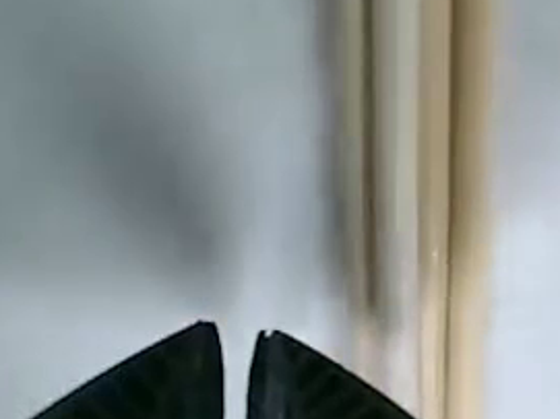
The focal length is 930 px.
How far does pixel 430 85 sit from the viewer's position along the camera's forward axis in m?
0.144

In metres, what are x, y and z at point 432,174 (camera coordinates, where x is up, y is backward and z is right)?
(0.006, -0.150, 0.025)

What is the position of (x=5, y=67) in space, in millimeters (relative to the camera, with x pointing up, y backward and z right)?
(21, -138, -41)

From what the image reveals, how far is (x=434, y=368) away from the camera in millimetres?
165

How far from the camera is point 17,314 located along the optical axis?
0.157 m

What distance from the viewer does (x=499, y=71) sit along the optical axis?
14.7 cm

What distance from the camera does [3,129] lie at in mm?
144

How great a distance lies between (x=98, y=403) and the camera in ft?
0.366

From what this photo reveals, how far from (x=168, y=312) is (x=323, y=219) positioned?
3.1 cm

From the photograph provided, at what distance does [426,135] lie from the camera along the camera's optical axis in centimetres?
14.7

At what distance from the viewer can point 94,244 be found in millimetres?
153

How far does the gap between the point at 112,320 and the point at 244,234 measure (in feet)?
0.090

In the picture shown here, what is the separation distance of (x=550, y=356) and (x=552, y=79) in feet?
0.168

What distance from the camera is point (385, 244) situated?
15.4 cm

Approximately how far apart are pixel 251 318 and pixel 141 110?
42 mm

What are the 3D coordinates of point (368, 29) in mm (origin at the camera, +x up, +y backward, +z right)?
(27, -142, 14)

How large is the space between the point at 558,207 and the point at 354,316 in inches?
1.54
